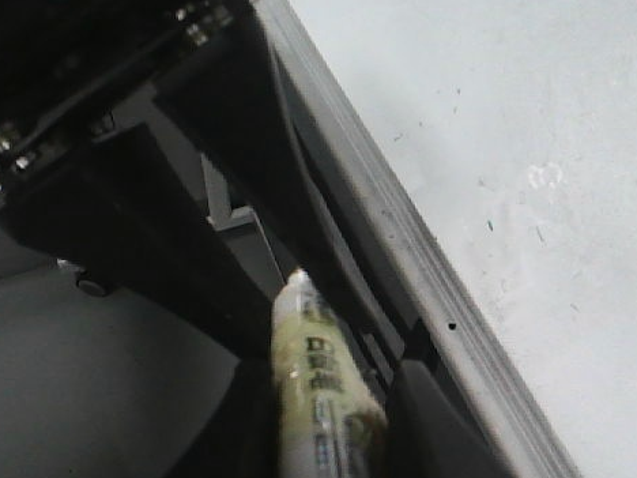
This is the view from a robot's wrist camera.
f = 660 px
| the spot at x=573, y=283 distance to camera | 21.9 cm |
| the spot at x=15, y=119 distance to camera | 11.8 cm |
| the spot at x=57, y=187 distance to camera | 12.3 cm |
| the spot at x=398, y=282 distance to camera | 26.4 cm |
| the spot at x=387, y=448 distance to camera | 10.6 cm |
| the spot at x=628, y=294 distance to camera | 20.7 cm |
